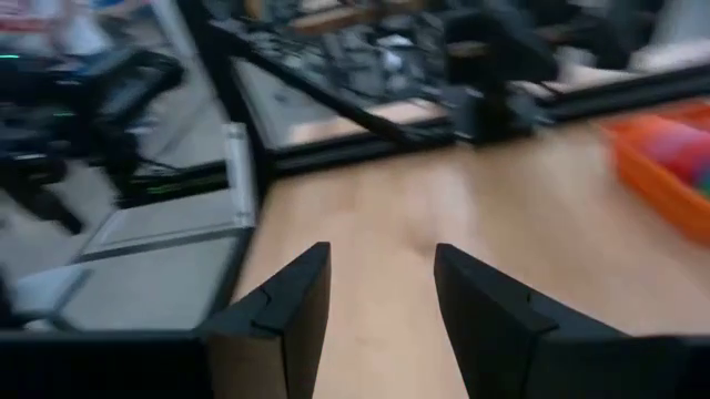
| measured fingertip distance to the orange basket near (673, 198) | 0.35 m |
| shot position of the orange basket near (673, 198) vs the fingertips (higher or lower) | higher |
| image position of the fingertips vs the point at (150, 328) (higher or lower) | higher |
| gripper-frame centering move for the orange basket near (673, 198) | right: 0.27 m and down: 0.06 m |
